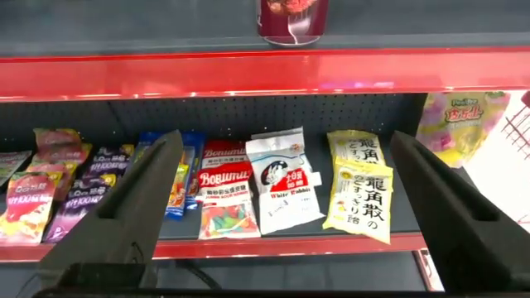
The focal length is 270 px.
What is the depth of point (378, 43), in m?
0.243
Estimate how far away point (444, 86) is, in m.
0.261
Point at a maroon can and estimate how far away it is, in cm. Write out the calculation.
Location: (291, 21)
Endpoints: (257, 23), (325, 23)
Apparent size = 325 - 257 = 68 px
Real size ≈ 6.0 cm
Distance from the camera = focal length × real size / apparent size = 270 × 6.0 / 68 = 23.8 cm
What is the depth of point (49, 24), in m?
0.297
